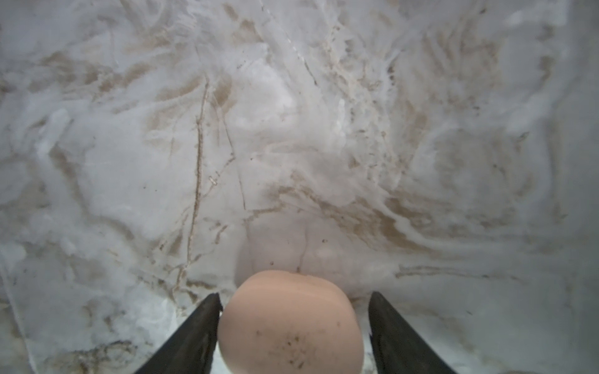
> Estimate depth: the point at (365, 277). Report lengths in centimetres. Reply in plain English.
The z-distance from the camera to the point at (365, 277) is 10.4 centimetres.
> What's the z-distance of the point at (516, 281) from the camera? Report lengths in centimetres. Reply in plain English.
The depth of the point at (516, 281) is 9.7 centimetres.
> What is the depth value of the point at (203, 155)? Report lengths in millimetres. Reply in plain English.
The point at (203, 155) has a depth from the camera of 112 millimetres.
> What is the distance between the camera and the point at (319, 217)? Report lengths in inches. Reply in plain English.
The point at (319, 217) is at a depth of 4.2 inches.
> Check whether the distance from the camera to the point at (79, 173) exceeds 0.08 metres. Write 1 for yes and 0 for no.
1
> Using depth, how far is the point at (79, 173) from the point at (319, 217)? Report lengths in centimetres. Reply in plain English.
The distance of the point at (79, 173) from the point at (319, 217) is about 13.9 centimetres.
